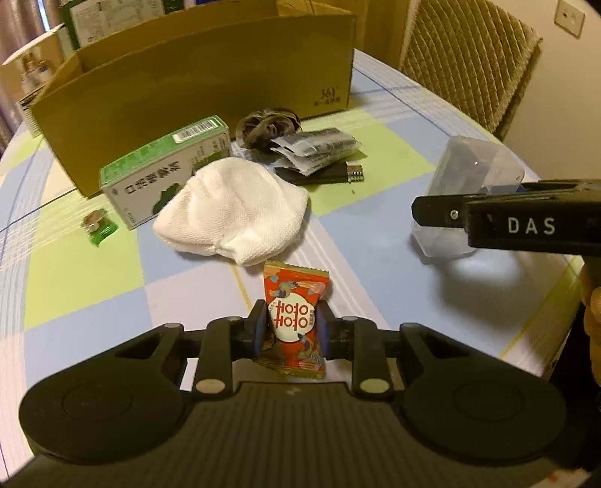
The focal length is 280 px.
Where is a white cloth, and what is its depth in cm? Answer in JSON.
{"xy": [233, 214], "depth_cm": 18.4}
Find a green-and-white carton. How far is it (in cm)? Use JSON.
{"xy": [162, 173], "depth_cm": 20.6}
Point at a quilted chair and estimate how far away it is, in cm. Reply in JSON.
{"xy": [470, 56], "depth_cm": 56.1}
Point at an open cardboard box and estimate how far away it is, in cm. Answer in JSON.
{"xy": [210, 86], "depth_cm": 22.8}
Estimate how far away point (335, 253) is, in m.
0.21
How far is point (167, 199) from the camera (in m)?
0.23
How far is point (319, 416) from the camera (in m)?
0.05
